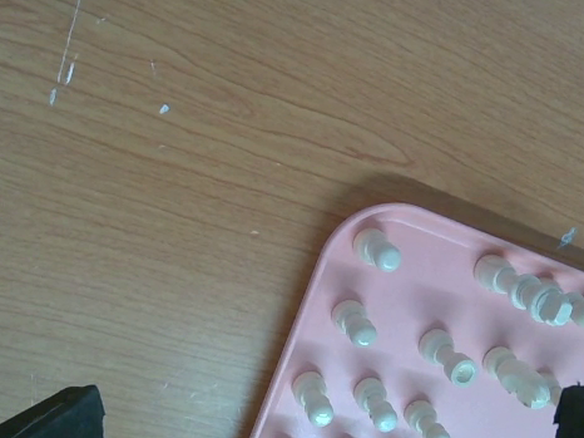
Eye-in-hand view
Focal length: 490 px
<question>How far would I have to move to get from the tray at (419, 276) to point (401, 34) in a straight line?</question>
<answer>11.0 cm</answer>
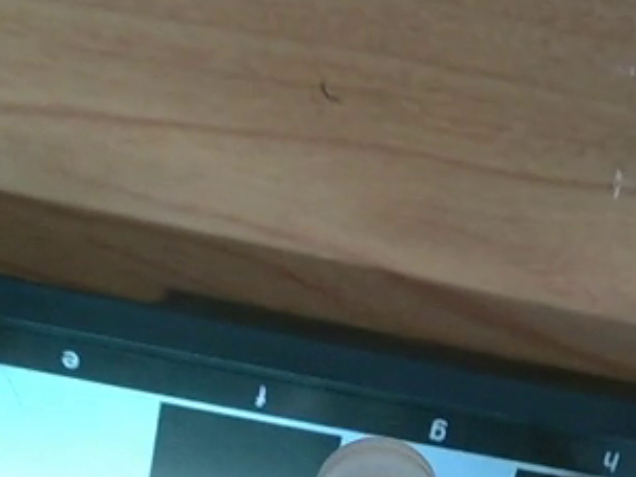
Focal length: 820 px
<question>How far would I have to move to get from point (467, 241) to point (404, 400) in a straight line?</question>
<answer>3.2 cm</answer>
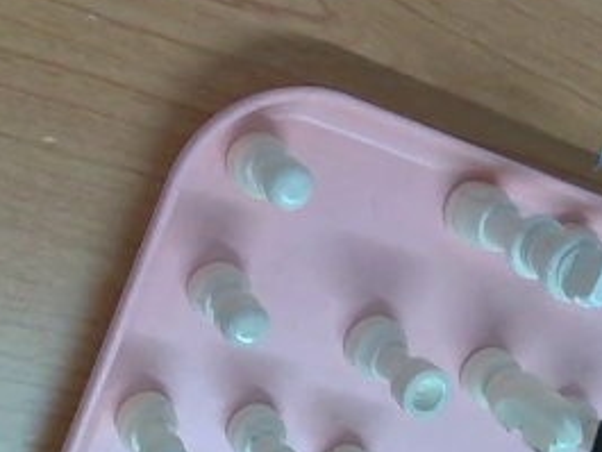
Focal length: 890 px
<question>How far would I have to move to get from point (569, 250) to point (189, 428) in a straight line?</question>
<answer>10.7 cm</answer>
